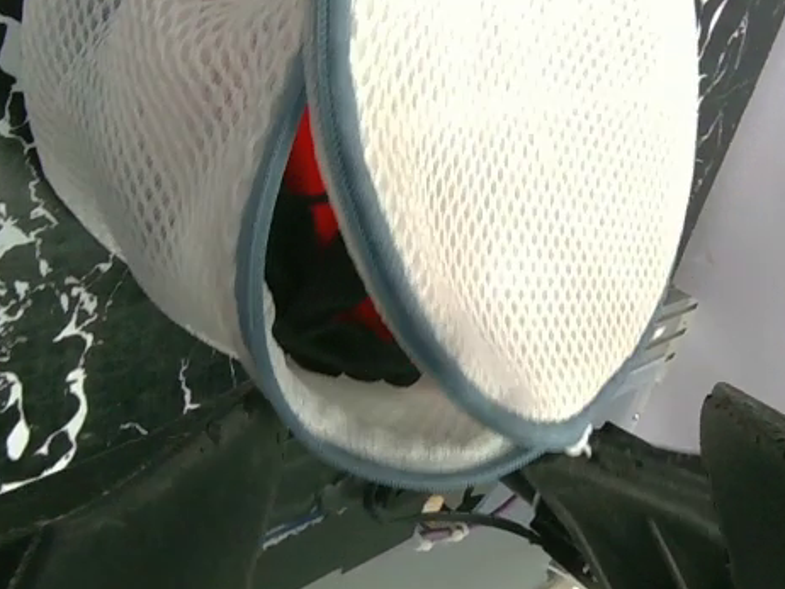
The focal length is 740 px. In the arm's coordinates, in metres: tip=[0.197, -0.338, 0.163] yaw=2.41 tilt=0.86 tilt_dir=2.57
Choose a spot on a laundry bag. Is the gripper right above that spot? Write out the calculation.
Laundry bag: pixel (442, 33)
Where the gripper would land: (391, 331)
Offset right in the image ≈ 0.020 m
Offset up in the image ≈ 0.061 m
Image right, in the arm's axes = (cos(yaw), sin(yaw)) = (cos(2.41), sin(2.41)) = (-0.744, 0.668)
Image up, in the arm's axes = (-sin(yaw), cos(yaw)) = (-0.668, -0.744)
Move = offset right × image right + offset up × image up = 0.020 × (-0.744, 0.668) + 0.061 × (-0.668, -0.744) = (-0.056, -0.032) m
Target = tip + move = (0.197, -0.338) + (-0.056, -0.032) = (0.141, -0.370) m
Distance to move = √((-0.056)² + (-0.032)²) = 0.064 m
Lined up (within 0.02 m)? 0.064 ≥ 0.02, so no
